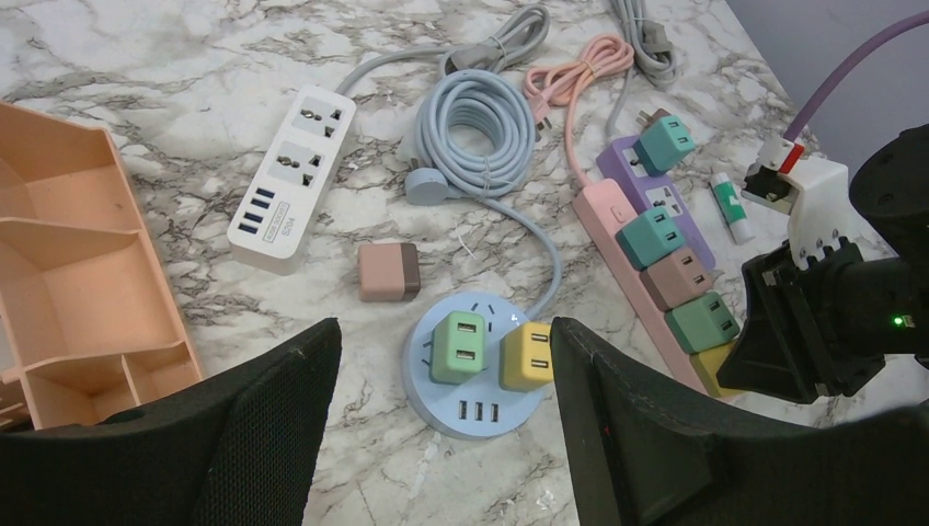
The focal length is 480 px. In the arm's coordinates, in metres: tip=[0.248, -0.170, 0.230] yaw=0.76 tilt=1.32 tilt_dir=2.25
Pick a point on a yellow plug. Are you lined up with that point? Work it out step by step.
Yellow plug: pixel (527, 355)
Going straight down, the gripper lands at: (365, 418)
Offset right in the picture ≈ 0.095 m
Offset up in the picture ≈ 0.034 m
Picture right, in the arm's axes = (cos(yaw), sin(yaw)) = (cos(0.76), sin(0.76)) = (0.725, 0.689)
Picture up, in the arm's axes = (-sin(yaw), cos(yaw)) = (-0.689, 0.725)
Move = offset right · picture right + offset up · picture up = 0.095 · (0.725, 0.689) + 0.034 · (-0.689, 0.725) = (0.045, 0.090) m
Goal = tip + move = (0.248, -0.170) + (0.045, 0.090) = (0.293, -0.080) m
Distance to move = √(0.045² + 0.090²) = 0.101 m
Lined up (within 0.02 m)? 0.101 ≥ 0.02, so no
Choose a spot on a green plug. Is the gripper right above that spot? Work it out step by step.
Green plug: pixel (458, 345)
Going straight down, the gripper lands at: (365, 418)
Offset right in the picture ≈ 0.046 m
Offset up in the picture ≈ 0.037 m
Picture right, in the arm's axes = (cos(yaw), sin(yaw)) = (cos(0.76), sin(0.76)) = (0.725, 0.689)
Picture up, in the arm's axes = (-sin(yaw), cos(yaw)) = (-0.689, 0.725)
Move = offset right · picture right + offset up · picture up = 0.046 · (0.725, 0.689) + 0.037 · (-0.689, 0.725) = (0.008, 0.059) m
Goal = tip + move = (0.248, -0.170) + (0.008, 0.059) = (0.256, -0.111) m
Distance to move = √(0.008² + 0.059²) = 0.060 m
Lined up (within 0.02 m)? 0.060 ≥ 0.02, so no
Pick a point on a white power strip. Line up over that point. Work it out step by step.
White power strip: pixel (295, 176)
Going straight down, the gripper lands at: (365, 418)
Offset right in the picture ≈ -0.071 m
Offset up in the picture ≈ 0.169 m
Picture right, in the arm's axes = (cos(yaw), sin(yaw)) = (cos(0.76), sin(0.76)) = (0.725, 0.689)
Picture up, in the arm's axes = (-sin(yaw), cos(yaw)) = (-0.689, 0.725)
Move = offset right · picture right + offset up · picture up = -0.071 · (0.725, 0.689) + 0.169 · (-0.689, 0.725) = (-0.168, 0.074) m
Goal = tip + move = (0.248, -0.170) + (-0.168, 0.074) = (0.080, -0.096) m
Distance to move = √((-0.168)² + 0.074²) = 0.184 m
Lined up already (within 0.02 m)? 0.184 ≥ 0.02, so no
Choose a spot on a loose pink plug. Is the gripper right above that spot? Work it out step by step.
Loose pink plug: pixel (387, 273)
Going straight down, the gripper lands at: (365, 418)
Offset right in the picture ≈ 0.004 m
Offset up in the picture ≈ 0.102 m
Picture right, in the arm's axes = (cos(yaw), sin(yaw)) = (cos(0.76), sin(0.76)) = (0.725, 0.689)
Picture up, in the arm's axes = (-sin(yaw), cos(yaw)) = (-0.689, 0.725)
Move = offset right · picture right + offset up · picture up = 0.004 · (0.725, 0.689) + 0.102 · (-0.689, 0.725) = (-0.067, 0.077) m
Goal = tip + move = (0.248, -0.170) + (-0.067, 0.077) = (0.181, -0.093) m
Distance to move = √((-0.067)² + 0.077²) = 0.102 m
Lined up (within 0.02 m)? 0.102 ≥ 0.02, so no
